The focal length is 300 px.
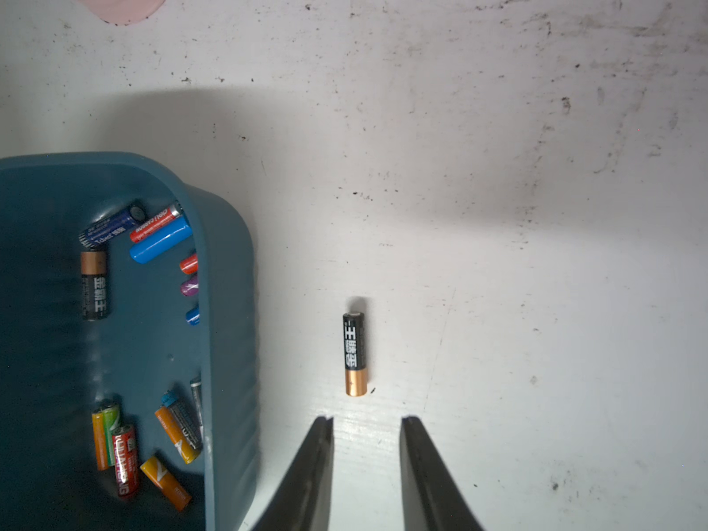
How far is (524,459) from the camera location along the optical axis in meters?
0.182

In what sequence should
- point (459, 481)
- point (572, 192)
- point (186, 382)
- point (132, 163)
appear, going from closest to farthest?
point (132, 163) → point (572, 192) → point (459, 481) → point (186, 382)

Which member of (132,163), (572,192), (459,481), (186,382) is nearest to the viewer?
(132,163)

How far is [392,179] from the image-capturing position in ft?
0.610

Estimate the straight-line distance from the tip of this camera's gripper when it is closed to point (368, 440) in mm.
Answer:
121

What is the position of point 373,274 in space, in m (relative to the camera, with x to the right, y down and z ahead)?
(0.013, 0.005, 0.192)

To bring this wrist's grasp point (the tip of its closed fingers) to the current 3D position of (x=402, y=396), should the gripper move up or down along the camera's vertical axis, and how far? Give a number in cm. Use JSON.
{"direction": "down", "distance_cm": 2.9}

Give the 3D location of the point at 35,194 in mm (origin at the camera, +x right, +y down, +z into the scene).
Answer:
(-190, -40, 181)

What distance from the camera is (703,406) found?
0.532ft

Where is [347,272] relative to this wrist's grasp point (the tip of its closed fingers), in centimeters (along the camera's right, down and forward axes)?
(-0.6, -4.6, 10.0)

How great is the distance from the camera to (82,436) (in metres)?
0.230

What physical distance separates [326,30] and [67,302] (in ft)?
0.833

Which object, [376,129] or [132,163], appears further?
[376,129]

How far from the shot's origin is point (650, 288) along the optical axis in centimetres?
16.3

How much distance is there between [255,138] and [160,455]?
23.2cm

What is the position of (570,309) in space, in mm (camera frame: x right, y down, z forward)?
(126, 24, 172)

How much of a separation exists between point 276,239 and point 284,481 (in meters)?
0.152

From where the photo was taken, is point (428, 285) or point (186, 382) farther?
point (186, 382)

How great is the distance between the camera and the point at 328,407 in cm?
20.4

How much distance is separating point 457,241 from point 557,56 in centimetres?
11.0

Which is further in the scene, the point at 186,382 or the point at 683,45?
the point at 186,382

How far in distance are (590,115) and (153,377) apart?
1.080ft

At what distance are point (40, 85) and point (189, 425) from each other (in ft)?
0.869

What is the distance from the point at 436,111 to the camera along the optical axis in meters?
0.178

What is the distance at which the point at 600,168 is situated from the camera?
0.164 metres

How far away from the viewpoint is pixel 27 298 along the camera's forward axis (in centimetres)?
20.2

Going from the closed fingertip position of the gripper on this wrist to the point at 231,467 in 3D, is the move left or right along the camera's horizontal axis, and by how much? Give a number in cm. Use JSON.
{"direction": "left", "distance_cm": 7.1}
